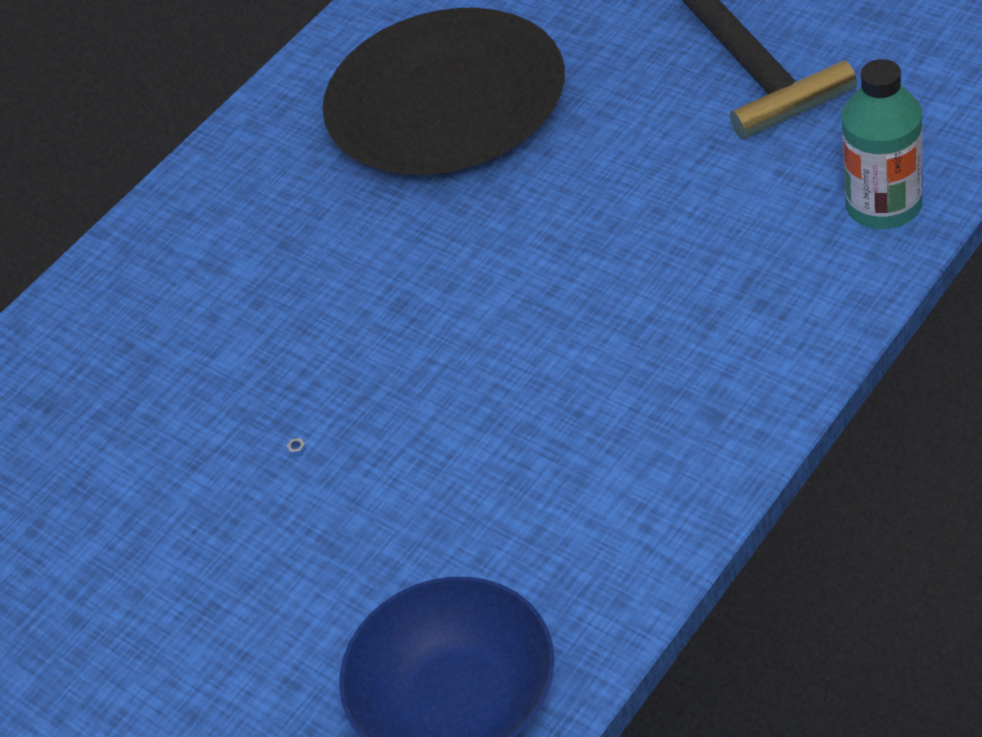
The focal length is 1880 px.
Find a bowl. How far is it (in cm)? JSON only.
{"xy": [448, 662], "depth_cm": 131.9}
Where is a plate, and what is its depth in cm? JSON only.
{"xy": [443, 90], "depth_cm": 171.6}
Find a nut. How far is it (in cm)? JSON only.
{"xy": [296, 443], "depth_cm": 147.5}
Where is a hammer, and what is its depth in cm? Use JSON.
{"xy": [769, 74], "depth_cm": 162.4}
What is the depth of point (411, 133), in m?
1.686
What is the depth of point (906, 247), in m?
1.501
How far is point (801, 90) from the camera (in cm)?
160.2
